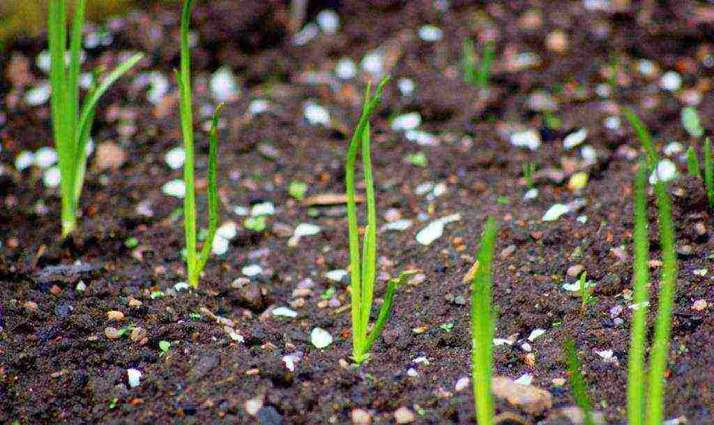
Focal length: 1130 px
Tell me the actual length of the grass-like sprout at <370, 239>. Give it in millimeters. 125 mm
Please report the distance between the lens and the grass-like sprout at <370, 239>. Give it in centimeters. 51.7 cm
